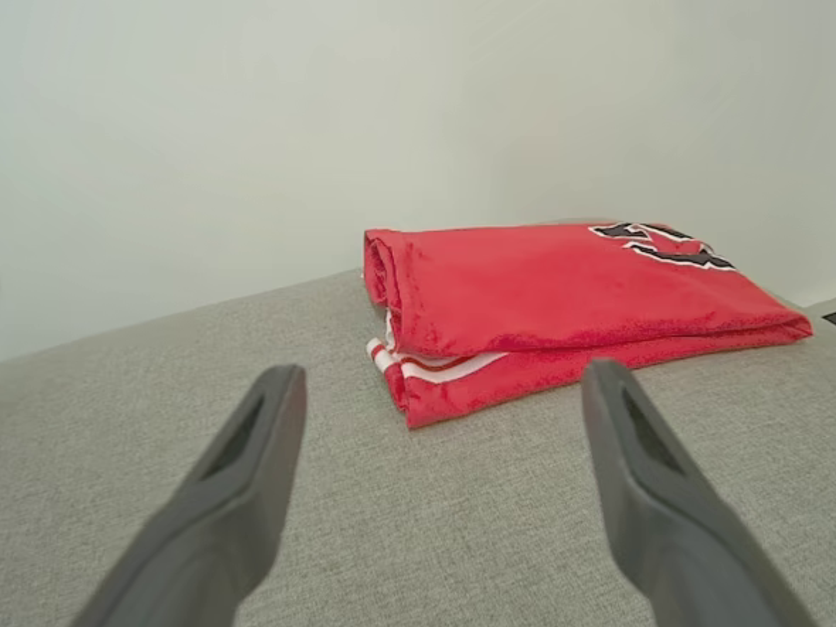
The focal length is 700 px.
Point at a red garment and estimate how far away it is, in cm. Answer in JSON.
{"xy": [515, 302], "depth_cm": 34.8}
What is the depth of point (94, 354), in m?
0.417
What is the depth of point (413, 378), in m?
0.314
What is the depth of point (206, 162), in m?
0.606
